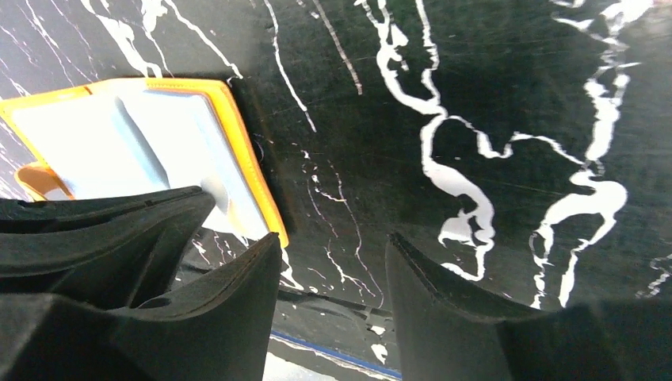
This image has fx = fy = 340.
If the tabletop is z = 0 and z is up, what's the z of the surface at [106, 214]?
around 6.1 centimetres
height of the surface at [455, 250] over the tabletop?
around 0.0 centimetres
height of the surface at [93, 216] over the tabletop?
around 6.6 centimetres
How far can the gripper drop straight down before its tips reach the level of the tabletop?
around 2.5 centimetres
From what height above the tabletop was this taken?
around 10.9 centimetres
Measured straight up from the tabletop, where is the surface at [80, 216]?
around 6.9 centimetres
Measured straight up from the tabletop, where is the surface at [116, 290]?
around 7.9 centimetres
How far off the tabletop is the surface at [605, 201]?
around 0.0 centimetres
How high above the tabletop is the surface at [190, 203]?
around 2.8 centimetres
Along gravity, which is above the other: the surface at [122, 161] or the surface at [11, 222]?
the surface at [11, 222]
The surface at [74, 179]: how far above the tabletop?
around 3.3 centimetres
